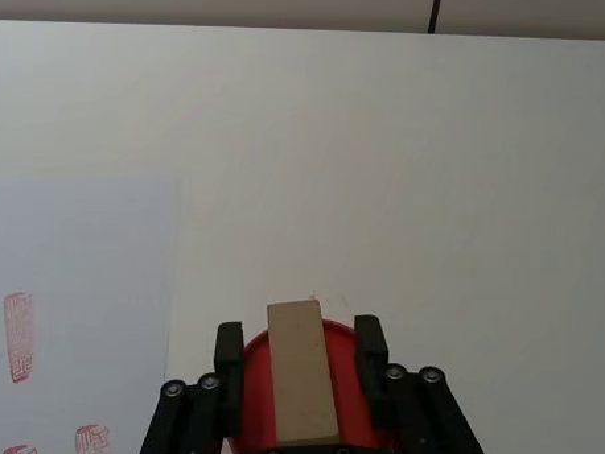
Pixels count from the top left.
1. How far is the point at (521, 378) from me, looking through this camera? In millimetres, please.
About 253 mm
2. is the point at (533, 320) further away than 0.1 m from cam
Yes
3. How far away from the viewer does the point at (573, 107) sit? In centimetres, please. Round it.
About 35 cm
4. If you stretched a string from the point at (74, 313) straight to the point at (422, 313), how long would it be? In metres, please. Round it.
About 0.18 m
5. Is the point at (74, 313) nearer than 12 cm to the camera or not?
No
